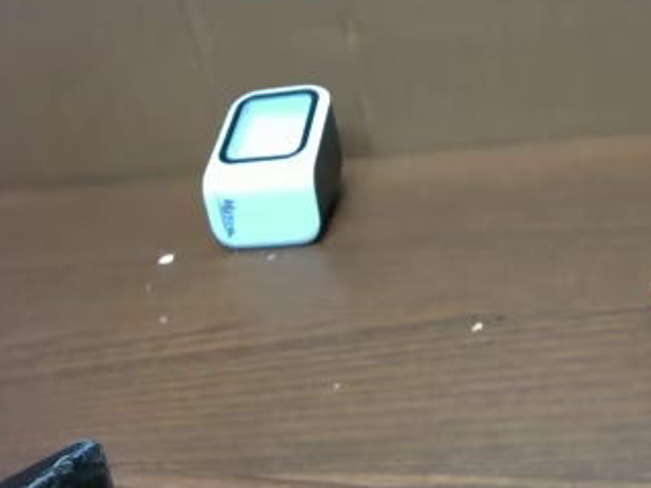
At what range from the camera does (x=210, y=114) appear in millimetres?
669

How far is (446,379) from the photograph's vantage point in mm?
348

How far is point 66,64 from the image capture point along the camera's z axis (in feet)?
2.257

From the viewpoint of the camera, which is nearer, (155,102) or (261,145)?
(261,145)

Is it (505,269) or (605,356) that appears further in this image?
(505,269)

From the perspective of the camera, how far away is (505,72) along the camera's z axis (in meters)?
0.561

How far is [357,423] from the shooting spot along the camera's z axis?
33.7cm

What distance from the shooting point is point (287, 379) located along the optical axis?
15.03 inches

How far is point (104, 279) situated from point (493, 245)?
29.9cm

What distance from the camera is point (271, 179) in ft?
1.623

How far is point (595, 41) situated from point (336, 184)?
24.8 centimetres

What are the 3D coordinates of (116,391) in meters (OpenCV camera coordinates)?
(-0.121, 0.087, 0.413)

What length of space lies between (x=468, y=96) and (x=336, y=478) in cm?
38.3

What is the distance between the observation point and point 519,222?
46.9 cm

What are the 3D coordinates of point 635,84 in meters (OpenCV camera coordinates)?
(0.265, -0.137, 0.530)

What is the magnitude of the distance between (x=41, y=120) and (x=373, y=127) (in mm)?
352

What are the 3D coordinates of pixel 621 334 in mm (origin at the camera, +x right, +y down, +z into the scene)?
(162, 50, 341)

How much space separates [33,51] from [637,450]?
65.3 cm

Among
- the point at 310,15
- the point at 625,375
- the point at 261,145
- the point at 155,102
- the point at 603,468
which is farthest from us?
the point at 155,102

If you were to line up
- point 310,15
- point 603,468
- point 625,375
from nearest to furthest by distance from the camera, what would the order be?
point 603,468, point 625,375, point 310,15

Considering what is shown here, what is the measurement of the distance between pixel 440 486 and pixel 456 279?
0.533 feet

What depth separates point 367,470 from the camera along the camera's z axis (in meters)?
0.310
